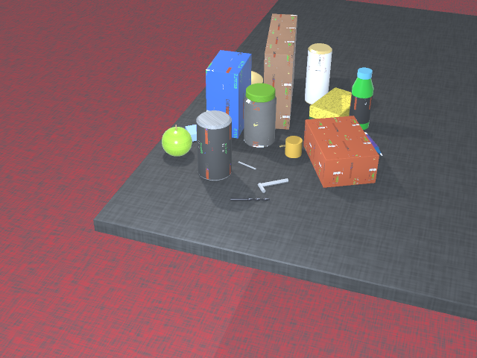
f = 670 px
Estimate how far from the lens the bottle located at (362, 97) is.
1.40 meters or so.
how far away is the hex key located at (271, 183) from the can located at (214, 145)
Around 0.13 meters.
farther from camera: the box located at (281, 64) or point (136, 250)?
Point (136, 250) is farther.
How far is the box located at (281, 64) located from the bottle located at (362, 97)?
My estimate is 0.19 meters.
Give me the range from the camera to the can located at (214, 145).
1.23 meters or so.
